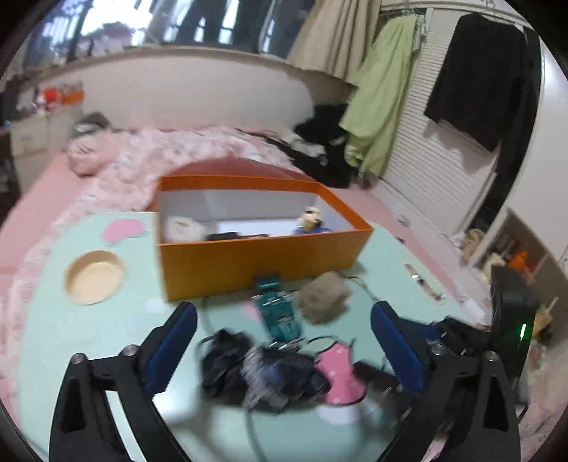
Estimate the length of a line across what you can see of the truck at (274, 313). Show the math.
True size ~ 2.9 cm
Endpoints: (262, 318), (293, 306)
Size in pixels = sqrt((293 - 262)**2 + (318 - 306)**2) = 33 px
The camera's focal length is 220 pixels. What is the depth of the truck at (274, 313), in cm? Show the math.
Distance = focal length * true size / size in pixels = 220 * 2.9 / 33 = 19.3 cm
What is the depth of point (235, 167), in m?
0.379
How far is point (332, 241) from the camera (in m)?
0.224
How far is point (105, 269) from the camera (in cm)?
18.4
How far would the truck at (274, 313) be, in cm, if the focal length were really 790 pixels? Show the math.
Distance = focal length * true size / size in pixels = 790 * 2.9 / 33 = 69.4 cm
